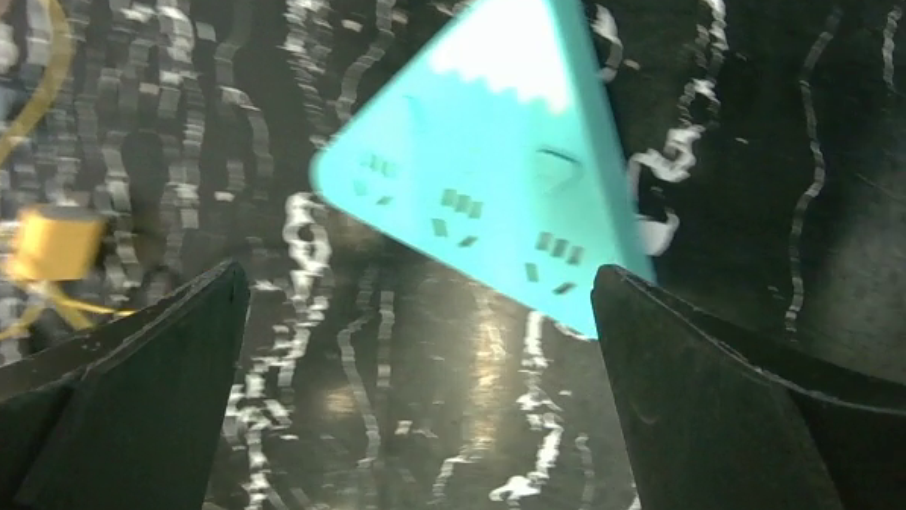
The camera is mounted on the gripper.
[request] How much approach distance remains between the fingertips and the teal triangular socket block at <483, 158>, in mm? Digits only.
[reply] 75
[request] How much approach distance remains between the fingertips and the yellow block at <58, 237>, in mm? Digits only.
[reply] 143
[request] Quick one: lateral offset from the jaws to the teal triangular socket block at <483, 158>, in mm? Digits only. Positive means right.
[reply] 23
[request] Tell me if the yellow block at <58, 237> is further right than the fingers.
[reply] no
